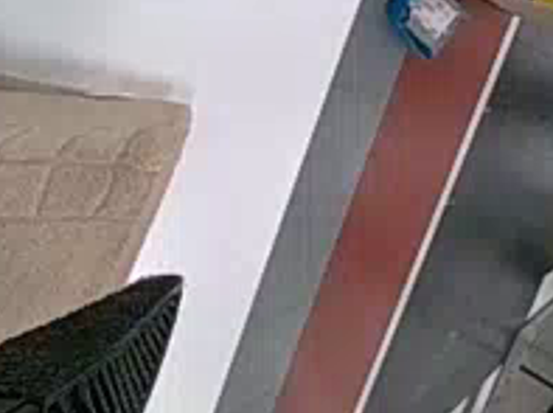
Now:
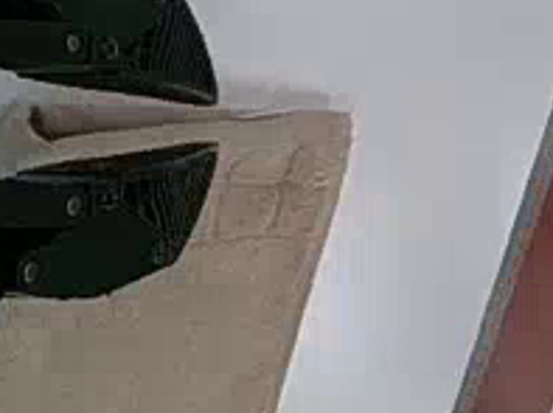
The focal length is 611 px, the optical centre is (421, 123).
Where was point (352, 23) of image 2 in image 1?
[71, 7]
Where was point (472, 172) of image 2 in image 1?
[228, 185]
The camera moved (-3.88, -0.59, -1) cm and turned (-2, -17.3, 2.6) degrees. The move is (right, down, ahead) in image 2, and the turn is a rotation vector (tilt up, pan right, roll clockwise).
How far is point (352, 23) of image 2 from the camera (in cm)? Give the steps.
Match in image 1: (71, 7)
Lens distortion: small
With the camera's turn undone = (71, 7) rotated by (2, 17.3, -2.6) degrees = (279, 9)
Parallax in x = 279 − 352 = -73 px
Pixels from centre = 279 − 421 = -142 px
Depth = (focal length × move right − pixels from centre × move ahead) ÷ parallax = (611 × (-3.88) − (-142) × (-1)) ÷ (-73) = (-2370.68 − 142) ÷ (-73) = -2512.68 ÷ (-73) = 34.4 cm
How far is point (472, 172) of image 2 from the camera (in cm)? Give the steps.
Match in image 1: (228, 185)
Lens distortion: small
With the camera's turn undone = (228, 185) rotated by (2, 17.3, -2.6) degrees = (421, 165)
Parallax in x = 421 − 472 = -51 px
Pixels from centre = 421 − 421 = 0 px
Depth = (focal length × move right − pixels from centre × move ahead) ÷ parallax = (611 × (-3.88) − 0 × (-1)) ÷ (-51) = (-2370.68 − 0) ÷ (-51) = -2370.68 ÷ (-51) = 46.5 cm
